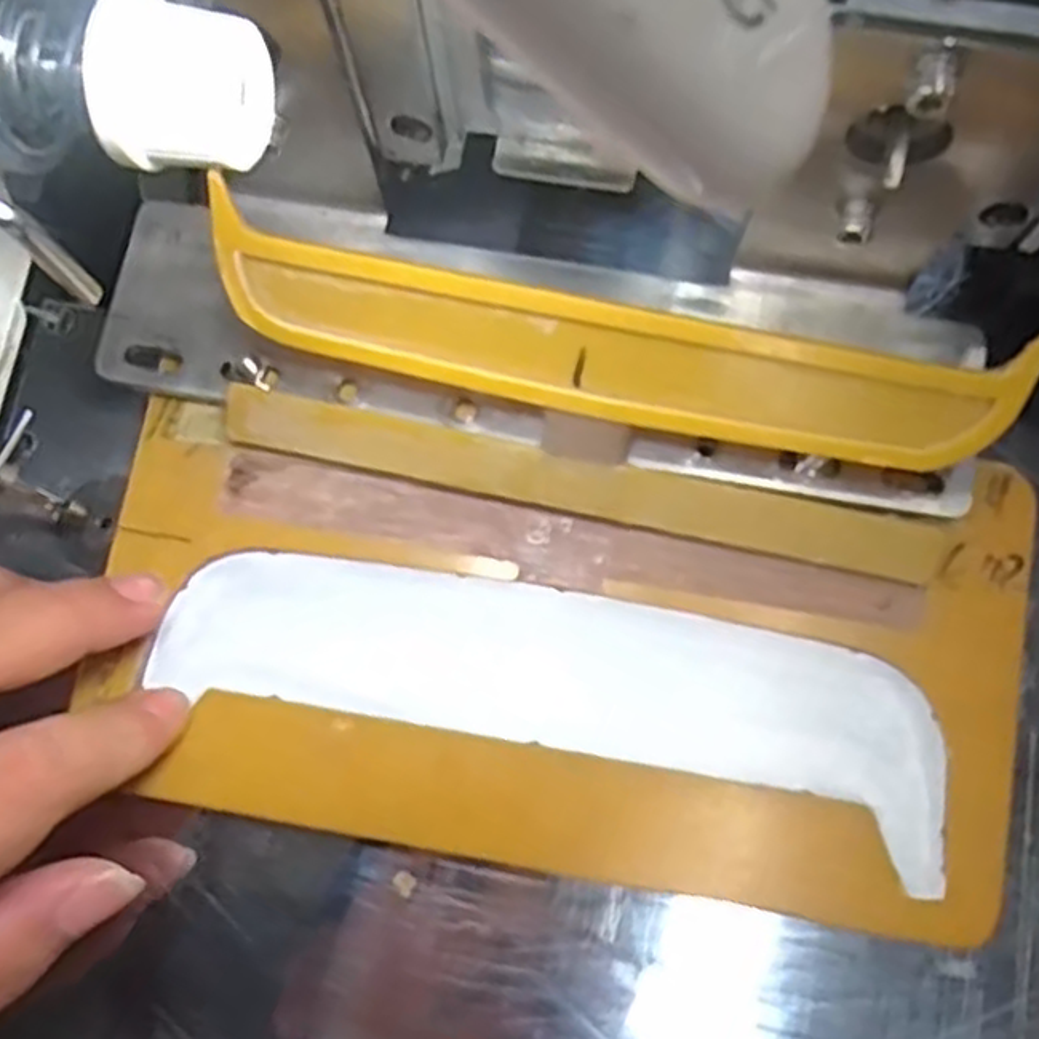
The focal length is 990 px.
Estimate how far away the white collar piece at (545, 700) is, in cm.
24.4
